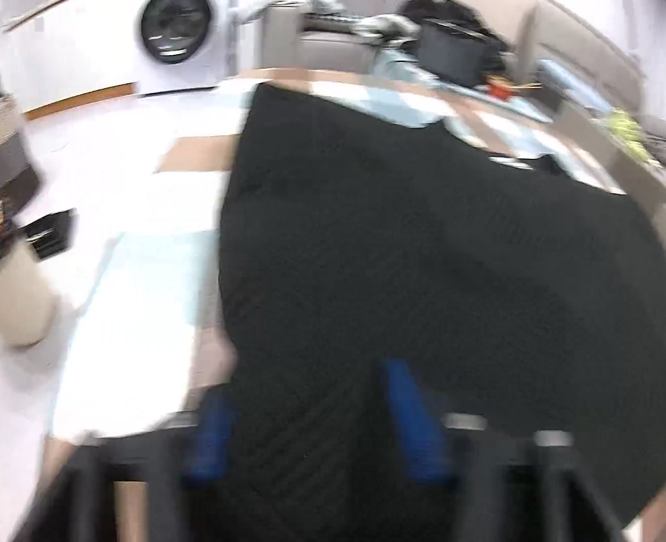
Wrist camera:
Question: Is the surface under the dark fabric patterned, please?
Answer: Yes, it has a pattern of blocks in white, pale blue and brown.

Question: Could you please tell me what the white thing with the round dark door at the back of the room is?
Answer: It is a front-loading washing machine.

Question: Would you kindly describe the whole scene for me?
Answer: A large piece of black fabric, which looks like a garment, is spread over a table with a patterned covering, and the gripper's dark jaws with blue parts are at the bottom of the view. Behind it is a bright room with a white front-loading appliance, pale floor and grey seating with assorted items on and around it.

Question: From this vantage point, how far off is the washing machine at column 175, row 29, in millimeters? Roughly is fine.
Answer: 1246

